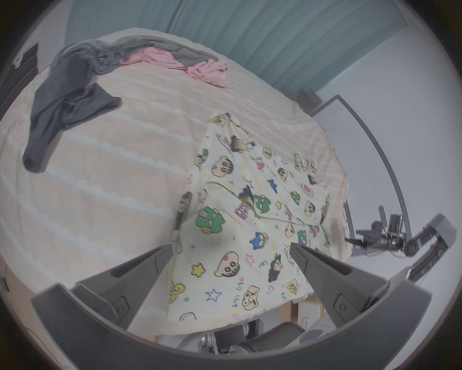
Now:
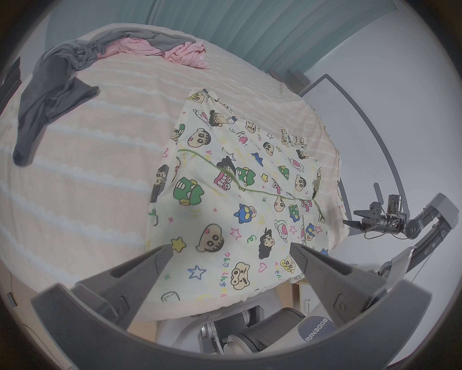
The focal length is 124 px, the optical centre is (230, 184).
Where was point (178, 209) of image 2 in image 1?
[200, 237]
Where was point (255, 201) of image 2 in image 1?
[268, 228]
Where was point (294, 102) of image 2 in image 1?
[306, 123]
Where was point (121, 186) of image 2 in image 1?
[145, 211]
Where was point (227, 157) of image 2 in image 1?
[247, 186]
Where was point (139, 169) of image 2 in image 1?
[163, 195]
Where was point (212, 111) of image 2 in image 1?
[233, 137]
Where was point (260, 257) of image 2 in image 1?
[269, 280]
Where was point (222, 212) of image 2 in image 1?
[240, 240]
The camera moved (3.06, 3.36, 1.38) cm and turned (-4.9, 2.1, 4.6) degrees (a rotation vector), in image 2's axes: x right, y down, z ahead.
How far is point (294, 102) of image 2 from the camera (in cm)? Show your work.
In image 1: (306, 123)
Lens distortion: too large to triangulate
Depth ≈ 67.5 cm
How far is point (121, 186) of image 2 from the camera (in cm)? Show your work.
In image 1: (145, 211)
Lens distortion: too large to triangulate
Depth ≈ 14.7 cm
